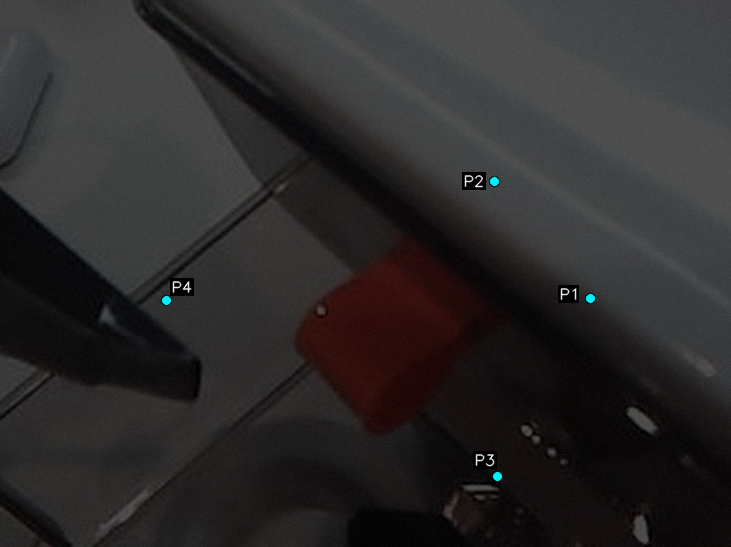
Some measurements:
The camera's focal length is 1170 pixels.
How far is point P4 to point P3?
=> 0.117m
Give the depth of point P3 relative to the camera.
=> 0.246m
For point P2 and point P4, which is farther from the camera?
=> point P4
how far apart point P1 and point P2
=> 0.015m
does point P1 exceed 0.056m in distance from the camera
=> yep
